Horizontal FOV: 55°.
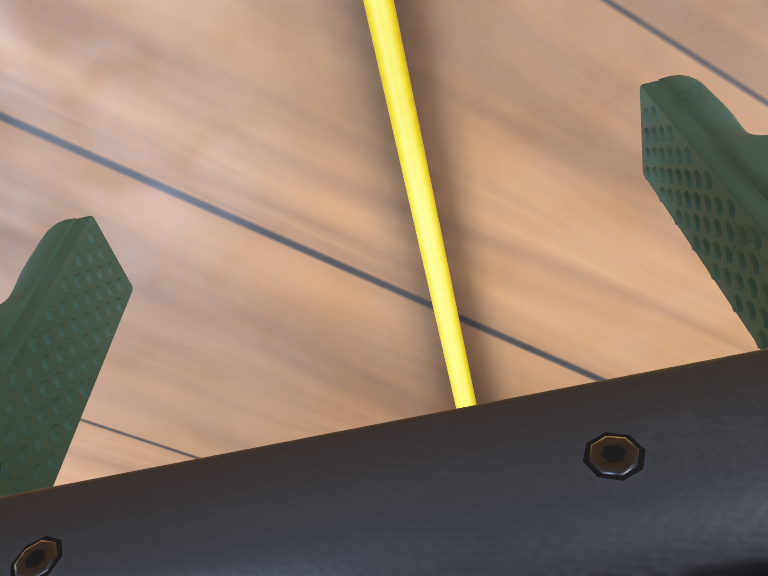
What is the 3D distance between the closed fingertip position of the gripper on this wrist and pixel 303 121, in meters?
0.09

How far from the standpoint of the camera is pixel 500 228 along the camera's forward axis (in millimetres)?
261

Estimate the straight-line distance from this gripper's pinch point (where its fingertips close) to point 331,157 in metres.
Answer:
0.10

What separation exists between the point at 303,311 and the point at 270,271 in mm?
21

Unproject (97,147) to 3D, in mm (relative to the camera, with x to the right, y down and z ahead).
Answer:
(-93, -46, 239)

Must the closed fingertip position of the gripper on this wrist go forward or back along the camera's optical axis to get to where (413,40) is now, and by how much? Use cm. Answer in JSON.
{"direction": "forward", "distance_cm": 7.1}

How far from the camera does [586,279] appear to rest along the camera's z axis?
10.83 inches

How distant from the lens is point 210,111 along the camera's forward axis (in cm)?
23.3

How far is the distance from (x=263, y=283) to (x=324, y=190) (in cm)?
4.5

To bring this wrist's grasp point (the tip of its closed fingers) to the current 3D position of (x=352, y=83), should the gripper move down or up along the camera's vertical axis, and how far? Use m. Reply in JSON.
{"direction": "up", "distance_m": 0.044}

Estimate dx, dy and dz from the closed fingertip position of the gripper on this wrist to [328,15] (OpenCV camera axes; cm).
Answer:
(-1.3, -6.1, 6.6)

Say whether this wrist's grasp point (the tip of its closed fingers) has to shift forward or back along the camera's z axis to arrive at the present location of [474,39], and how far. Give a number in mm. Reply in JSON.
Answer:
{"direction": "forward", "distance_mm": 71}

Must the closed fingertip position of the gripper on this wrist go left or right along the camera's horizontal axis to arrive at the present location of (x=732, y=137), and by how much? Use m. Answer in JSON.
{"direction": "right", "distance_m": 0.058}

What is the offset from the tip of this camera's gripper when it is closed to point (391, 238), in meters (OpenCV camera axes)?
(0.006, 0.002, 0.111)

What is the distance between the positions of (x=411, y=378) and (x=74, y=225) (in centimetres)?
17.6

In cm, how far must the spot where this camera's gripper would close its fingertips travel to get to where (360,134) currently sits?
9.3

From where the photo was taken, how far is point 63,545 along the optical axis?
0.07 metres

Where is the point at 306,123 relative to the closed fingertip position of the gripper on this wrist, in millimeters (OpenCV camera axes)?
(-21, -33, 85)

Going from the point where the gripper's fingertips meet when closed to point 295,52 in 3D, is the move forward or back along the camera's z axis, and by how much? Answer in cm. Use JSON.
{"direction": "forward", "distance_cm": 7.2}

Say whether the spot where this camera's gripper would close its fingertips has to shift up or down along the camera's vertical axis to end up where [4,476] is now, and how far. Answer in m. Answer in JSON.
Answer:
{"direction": "down", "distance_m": 0.047}
